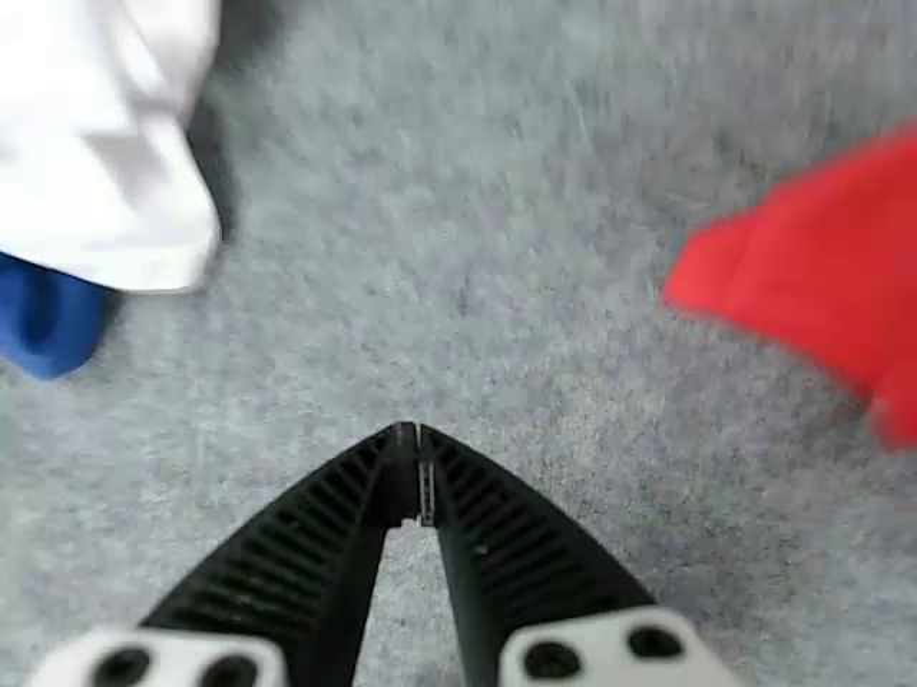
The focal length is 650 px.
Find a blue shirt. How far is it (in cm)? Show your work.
Pixel: (50, 322)
Endpoints: (26, 371), (59, 272)
Size in pixels = sqrt((59 - 26)^2 + (371 - 272)^2) = 104 px
Real size: about 3.3 cm
Depth = focal length * real size / size in pixels = 650 * 3.3 / 104 = 20.6 cm
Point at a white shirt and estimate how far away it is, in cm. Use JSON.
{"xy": [86, 143], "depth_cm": 17.7}
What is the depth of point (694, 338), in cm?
22.6
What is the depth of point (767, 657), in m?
0.264
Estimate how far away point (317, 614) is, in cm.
8.2
